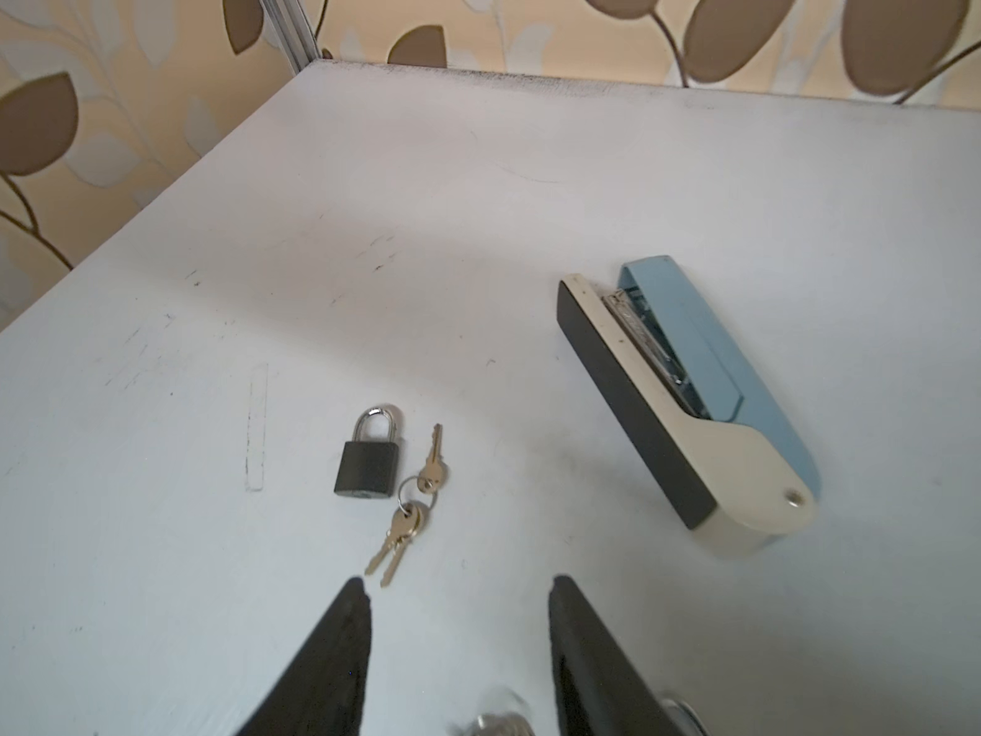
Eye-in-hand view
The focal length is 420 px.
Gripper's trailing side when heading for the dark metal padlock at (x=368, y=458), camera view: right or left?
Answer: Right
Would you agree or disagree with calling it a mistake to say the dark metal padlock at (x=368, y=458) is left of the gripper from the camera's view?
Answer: Disagree
